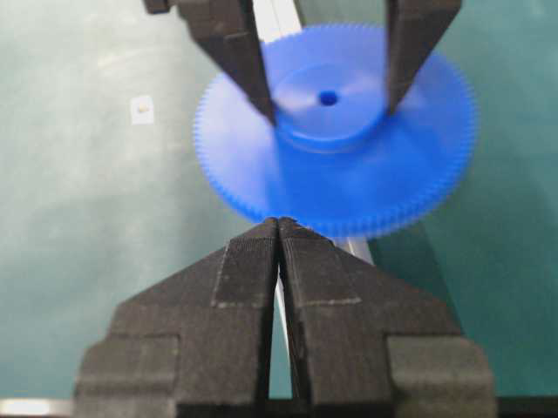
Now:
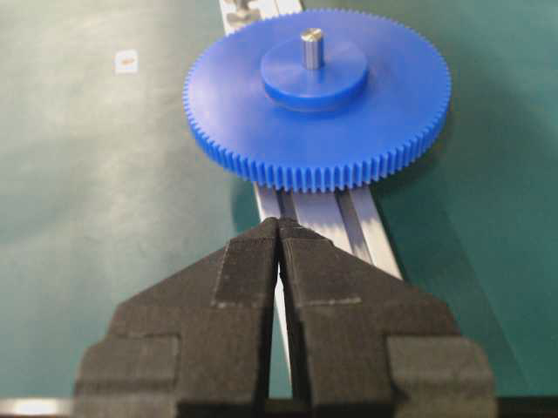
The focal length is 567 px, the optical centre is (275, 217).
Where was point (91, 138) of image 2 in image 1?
[114, 198]
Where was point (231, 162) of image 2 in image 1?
hidden
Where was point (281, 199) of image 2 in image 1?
hidden
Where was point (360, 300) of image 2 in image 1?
on the gripper
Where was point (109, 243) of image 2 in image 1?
hidden
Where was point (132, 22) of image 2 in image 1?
[144, 62]
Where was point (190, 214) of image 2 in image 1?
hidden
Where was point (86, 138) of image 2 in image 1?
[109, 198]
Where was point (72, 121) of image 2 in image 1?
[95, 179]
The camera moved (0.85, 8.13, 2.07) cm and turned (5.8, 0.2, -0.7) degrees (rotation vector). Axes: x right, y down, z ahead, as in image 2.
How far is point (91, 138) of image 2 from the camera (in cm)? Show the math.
Match in image 1: (114, 198)
Lens distortion: small
Without the rotation = (114, 198) rotated by (-5.8, -0.2, 0.7) degrees = (111, 253)
Disparity in y = 253 − 138 = 115 px
Pixels from centre = 253 − 217 = 36 px
Depth = (focal length × move down − pixels from centre × move ahead) ÷ disparity = (567 × 8.13 − 36 × 2.07) ÷ 115 = (4609.71 − 74.52) ÷ 115 = 4535.19 ÷ 115 = 39.4 cm
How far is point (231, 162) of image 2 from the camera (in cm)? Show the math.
Match in image 1: hidden, so can't triangulate
Depth by eye ≈ 29.6 cm
